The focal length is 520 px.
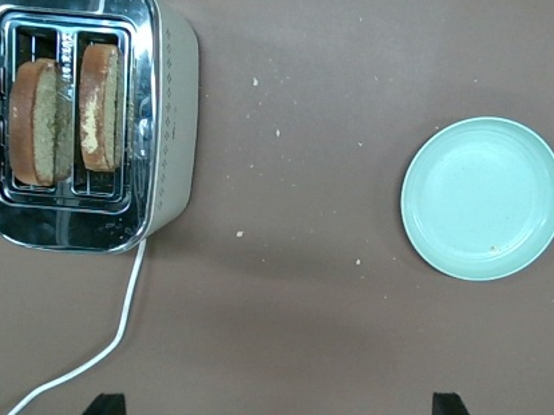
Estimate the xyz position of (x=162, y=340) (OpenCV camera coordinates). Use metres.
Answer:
(-0.146, 0.170, 0.674)

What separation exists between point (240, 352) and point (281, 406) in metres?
0.091

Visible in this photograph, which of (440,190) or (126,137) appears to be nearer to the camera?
(126,137)

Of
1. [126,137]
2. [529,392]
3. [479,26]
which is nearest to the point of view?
[126,137]

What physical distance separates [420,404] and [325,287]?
20.5 centimetres

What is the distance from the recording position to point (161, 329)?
67.2 centimetres

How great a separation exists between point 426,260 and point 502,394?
218mm

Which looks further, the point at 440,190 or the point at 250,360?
the point at 250,360

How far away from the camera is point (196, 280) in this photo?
2.162ft

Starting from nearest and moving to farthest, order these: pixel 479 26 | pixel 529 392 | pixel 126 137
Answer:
pixel 126 137, pixel 479 26, pixel 529 392

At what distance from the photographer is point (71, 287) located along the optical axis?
0.670 m

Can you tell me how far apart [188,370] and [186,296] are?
99mm

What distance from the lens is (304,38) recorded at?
60.7cm

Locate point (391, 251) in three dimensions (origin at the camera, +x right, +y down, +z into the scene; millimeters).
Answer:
(143, 54, 639)

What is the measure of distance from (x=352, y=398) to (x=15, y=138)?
498mm

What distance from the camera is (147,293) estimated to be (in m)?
0.665

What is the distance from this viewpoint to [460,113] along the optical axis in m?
0.609

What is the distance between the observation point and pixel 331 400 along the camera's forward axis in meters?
0.674

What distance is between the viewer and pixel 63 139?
18.39 inches

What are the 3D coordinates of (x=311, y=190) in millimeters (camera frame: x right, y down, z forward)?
(42, -20, 634)

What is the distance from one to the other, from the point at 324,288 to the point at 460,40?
1.121 feet

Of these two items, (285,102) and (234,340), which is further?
(234,340)

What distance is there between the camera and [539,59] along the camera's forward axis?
594mm
